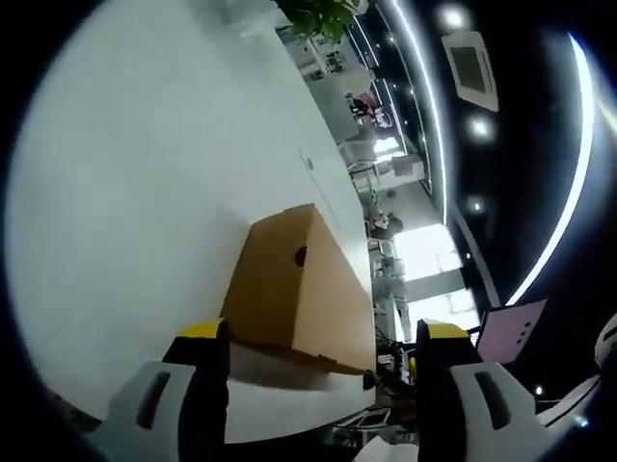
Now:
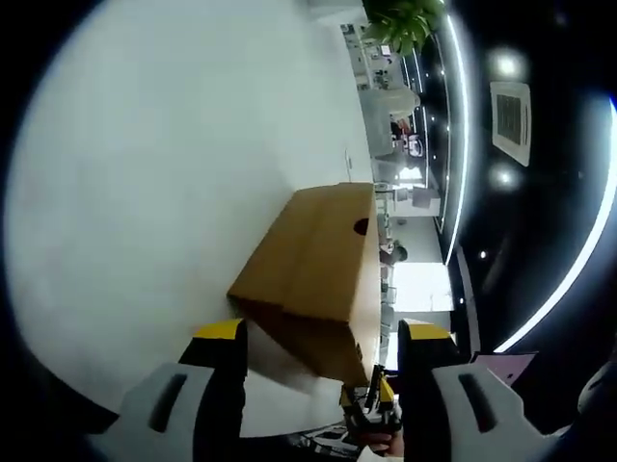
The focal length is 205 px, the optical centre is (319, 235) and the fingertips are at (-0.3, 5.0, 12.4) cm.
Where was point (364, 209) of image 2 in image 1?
[302, 237]
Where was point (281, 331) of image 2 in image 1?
[266, 349]
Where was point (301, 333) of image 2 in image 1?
[279, 351]
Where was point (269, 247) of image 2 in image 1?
[238, 285]
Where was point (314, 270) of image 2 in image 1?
[270, 306]
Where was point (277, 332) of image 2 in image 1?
[264, 350]
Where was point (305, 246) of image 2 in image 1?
[260, 285]
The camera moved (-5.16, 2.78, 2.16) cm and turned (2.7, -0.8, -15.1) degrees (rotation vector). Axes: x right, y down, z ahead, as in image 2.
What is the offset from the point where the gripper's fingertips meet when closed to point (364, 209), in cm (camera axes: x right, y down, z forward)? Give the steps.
In image 1: (302, 237)
Lens distortion: small
Without the rotation = (302, 237) rotated by (-2.7, 0.8, 15.1) degrees = (304, 242)
Disparity in x = 304 - 364 = -60 px
Pixels from centre = 304 - 319 = -15 px
Depth = (focal length * move right - pixels from centre * move ahead) / disparity = (205 * (-5.16) - (-15) * 2.16) / (-60) = (-1057.8 - (-32.4)) / (-60) = -1025.4 / (-60) = 17.1 cm
Right of the camera = (x - centre x) * depth / focal length = (364 - 319) * 17.1 / 205 = 3.8 cm
Down from the camera = (y - centre y) * depth / focal length = (209 - 235) * 17.1 / 205 = -2.2 cm
Offset = (right, down, depth) - fingertips = (3.8, -2.2, 17.1) - (-0.3, 5.0, 12.4) = (4.1, -7.2, 4.7) cm
If I closed now, would that point be between the fingertips? no
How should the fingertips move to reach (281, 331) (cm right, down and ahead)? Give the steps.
In image 1: (266, 349)
Lens distortion: too large to triangulate
Estimated depth ≈ 15.4 cm
Right of the camera ≈ -3.2 cm
Down from the camera ≈ 8.0 cm
Offset = (right, down, depth) - fingertips = (-3.2, 8.0, 15.4) - (-0.3, 5.0, 12.4) = (-2.9, 3.0, 3.0) cm
If I closed now, would that point be between the fingertips? no
